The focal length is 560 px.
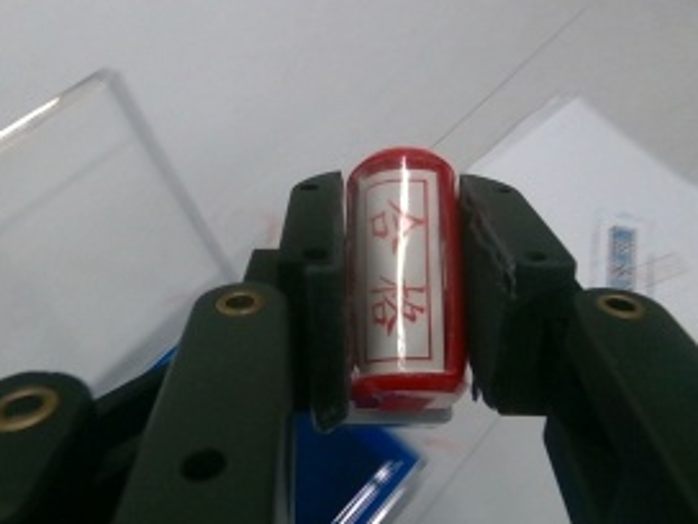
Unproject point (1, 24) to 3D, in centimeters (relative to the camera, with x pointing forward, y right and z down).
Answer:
(27.5, -16.9, -11.5)

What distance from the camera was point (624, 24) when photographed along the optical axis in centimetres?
29.4

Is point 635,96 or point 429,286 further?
point 635,96

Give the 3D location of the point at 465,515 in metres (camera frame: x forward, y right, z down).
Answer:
(0.178, 0.038, 0.083)

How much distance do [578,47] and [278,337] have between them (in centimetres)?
27.3

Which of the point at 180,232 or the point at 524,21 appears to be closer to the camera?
the point at 180,232

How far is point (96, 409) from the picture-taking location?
0.215ft

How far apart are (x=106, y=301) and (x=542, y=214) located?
17.7cm

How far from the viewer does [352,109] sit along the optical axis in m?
0.259

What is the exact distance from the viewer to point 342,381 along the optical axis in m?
0.090

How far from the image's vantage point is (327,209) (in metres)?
0.100

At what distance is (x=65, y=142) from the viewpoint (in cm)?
24.2

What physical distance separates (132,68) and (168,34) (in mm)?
27

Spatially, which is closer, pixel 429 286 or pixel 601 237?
pixel 429 286

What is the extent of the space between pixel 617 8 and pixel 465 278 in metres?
0.269

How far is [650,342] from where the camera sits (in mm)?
70

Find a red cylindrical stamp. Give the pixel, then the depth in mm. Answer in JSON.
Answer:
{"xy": [406, 276], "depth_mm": 102}

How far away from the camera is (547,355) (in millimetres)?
85
